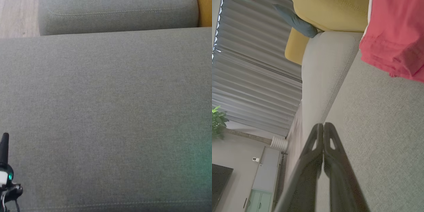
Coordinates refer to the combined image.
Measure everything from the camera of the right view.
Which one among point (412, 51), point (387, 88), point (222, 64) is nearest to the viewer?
point (412, 51)

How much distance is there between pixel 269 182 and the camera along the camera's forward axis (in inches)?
104.59

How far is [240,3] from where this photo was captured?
11.004ft

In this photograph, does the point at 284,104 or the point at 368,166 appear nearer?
the point at 368,166

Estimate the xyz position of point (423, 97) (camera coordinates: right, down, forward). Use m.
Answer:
(0.109, -0.009, 0.172)

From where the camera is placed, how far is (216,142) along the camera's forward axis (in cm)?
336.9

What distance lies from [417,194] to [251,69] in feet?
13.434

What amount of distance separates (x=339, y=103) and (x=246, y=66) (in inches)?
152.03

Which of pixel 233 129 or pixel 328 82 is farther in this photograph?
pixel 233 129

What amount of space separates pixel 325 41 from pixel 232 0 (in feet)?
10.492

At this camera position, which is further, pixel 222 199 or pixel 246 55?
pixel 246 55

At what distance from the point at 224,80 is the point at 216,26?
109.9 cm

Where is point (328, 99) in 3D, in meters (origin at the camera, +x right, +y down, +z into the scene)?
(0.042, -0.024, 0.670)

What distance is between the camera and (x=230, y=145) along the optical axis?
135.87 inches

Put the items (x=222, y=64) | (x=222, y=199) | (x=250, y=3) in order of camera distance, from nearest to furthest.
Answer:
(x=222, y=199), (x=250, y=3), (x=222, y=64)

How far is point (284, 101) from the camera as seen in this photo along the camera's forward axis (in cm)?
415.5

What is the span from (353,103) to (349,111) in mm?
17

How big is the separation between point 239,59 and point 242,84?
0.554 metres

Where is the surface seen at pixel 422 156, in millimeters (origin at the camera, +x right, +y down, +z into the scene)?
(98, 48, 153)

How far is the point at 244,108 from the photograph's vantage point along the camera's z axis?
4153 millimetres

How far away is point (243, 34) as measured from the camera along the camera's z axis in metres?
3.553

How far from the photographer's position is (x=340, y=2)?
508mm

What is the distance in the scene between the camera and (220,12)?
11.043ft
